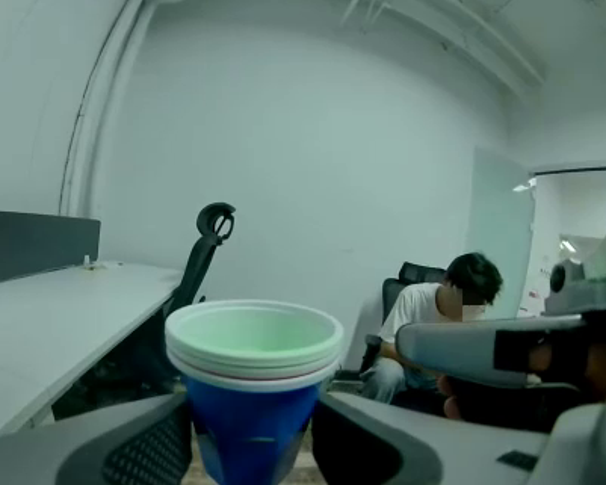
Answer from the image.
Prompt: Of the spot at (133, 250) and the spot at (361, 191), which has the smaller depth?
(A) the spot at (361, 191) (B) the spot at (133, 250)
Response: B

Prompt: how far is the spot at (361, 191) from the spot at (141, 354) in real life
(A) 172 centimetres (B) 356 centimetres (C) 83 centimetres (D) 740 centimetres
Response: A

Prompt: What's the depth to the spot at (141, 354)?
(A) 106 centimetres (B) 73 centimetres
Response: B

